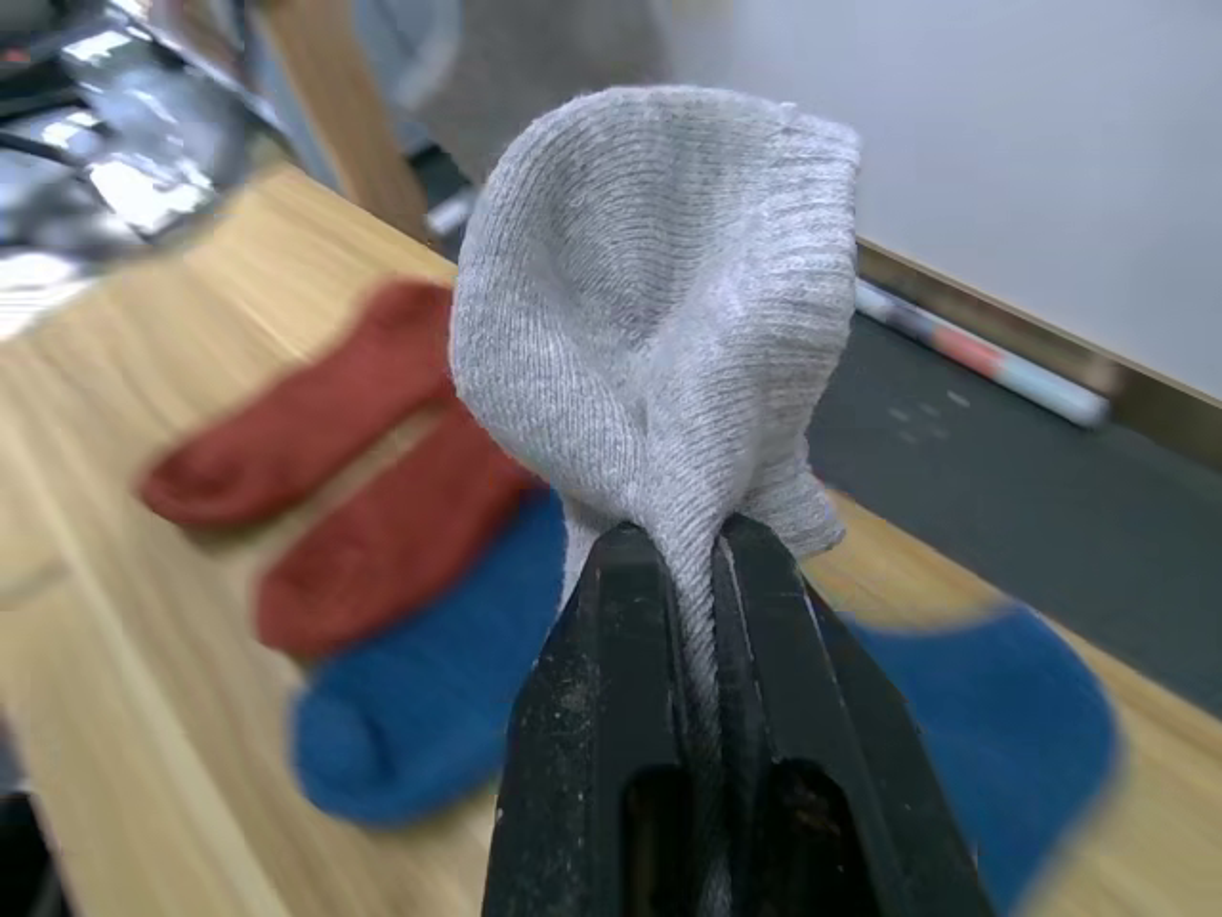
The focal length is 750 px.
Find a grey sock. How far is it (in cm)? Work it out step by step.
Location: (655, 287)
Opposite edges: (472, 412), (804, 429)
Span in the image = sqrt((804 - 472)^2 + (429 - 412)^2) = 332 px
True span ≈ 4.6 cm
Depth = focal length * true span / span in the image = 750 * 4.6 / 332 = 10.4 cm
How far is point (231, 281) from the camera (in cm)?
47.9
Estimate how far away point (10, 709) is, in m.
0.30
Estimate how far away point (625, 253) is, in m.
0.11
